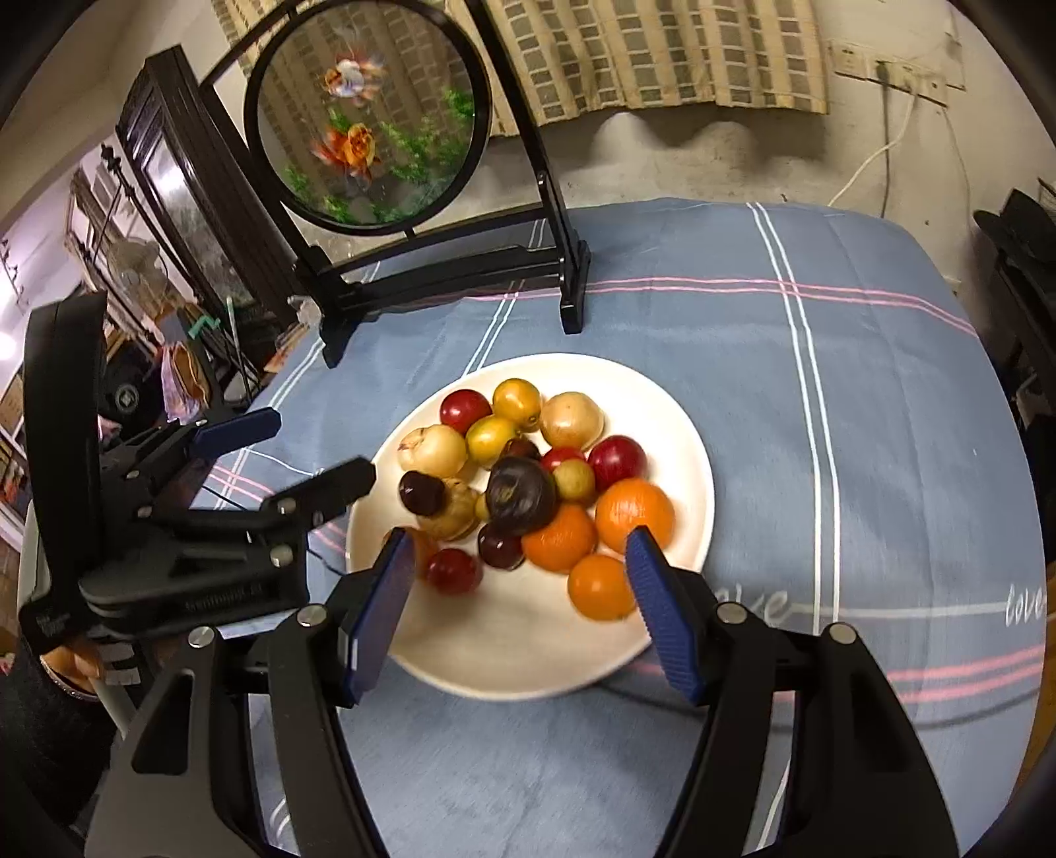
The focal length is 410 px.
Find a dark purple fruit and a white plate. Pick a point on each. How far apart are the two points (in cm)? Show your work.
Dark purple fruit: at (500, 549), depth ≈ 24.5 cm
White plate: at (515, 639), depth ≈ 22.5 cm
Difference across the image ≈ 5.5 cm
Depth difference = 24.5 − 22.5 = 2.0 cm
Total distance = √(difference across the image² + depth difference²) = √(5.5² + 2.0²) = 5.9 cm
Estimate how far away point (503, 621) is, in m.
0.235
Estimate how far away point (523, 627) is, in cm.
22.9
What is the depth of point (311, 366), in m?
0.521
